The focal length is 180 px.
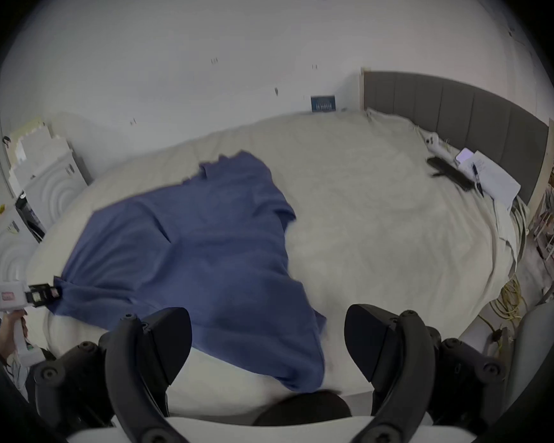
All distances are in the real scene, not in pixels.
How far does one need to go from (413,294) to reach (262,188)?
0.997ft

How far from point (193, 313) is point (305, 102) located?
1263 millimetres

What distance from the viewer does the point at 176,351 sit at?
68 millimetres

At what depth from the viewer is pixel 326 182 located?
1.207ft

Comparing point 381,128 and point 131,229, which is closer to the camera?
point 131,229

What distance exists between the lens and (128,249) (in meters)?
0.271

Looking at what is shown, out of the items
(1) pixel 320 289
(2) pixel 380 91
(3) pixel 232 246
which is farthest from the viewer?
(2) pixel 380 91

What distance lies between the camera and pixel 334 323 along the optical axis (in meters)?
0.170

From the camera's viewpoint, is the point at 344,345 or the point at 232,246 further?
the point at 232,246

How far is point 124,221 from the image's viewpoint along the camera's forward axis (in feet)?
1.135

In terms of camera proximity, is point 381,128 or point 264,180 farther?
point 381,128

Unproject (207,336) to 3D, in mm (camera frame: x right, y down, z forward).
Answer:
(-75, 126, 163)

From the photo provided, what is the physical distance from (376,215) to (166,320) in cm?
31.6

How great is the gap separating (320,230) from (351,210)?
0.246 feet

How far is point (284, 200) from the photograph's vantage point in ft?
1.039

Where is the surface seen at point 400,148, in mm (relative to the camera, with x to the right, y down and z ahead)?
(403, -239, 472)

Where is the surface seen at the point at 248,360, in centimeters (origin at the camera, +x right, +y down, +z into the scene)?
(-2.7, 13.6, 14.2)

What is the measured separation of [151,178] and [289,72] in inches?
39.43

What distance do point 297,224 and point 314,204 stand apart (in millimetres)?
60

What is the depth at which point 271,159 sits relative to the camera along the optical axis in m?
0.476

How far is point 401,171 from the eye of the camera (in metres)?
0.376

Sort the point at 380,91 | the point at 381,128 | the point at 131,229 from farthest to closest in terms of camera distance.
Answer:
the point at 380,91 > the point at 381,128 > the point at 131,229

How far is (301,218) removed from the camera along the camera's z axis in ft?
0.979
